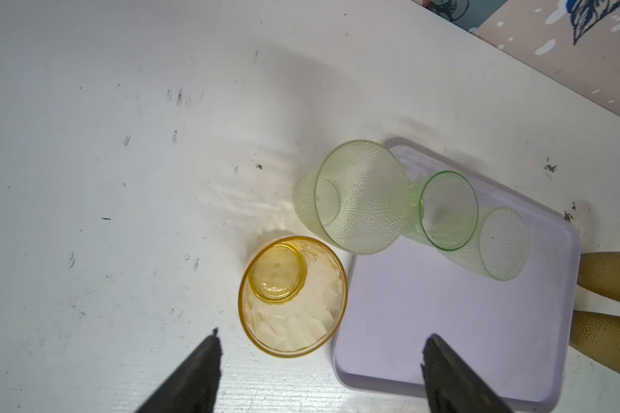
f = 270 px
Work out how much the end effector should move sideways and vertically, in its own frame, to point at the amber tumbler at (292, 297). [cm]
2.8 centimetres left, then 12.8 centimetres down.
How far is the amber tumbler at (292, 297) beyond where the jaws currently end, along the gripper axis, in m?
0.146 metres.
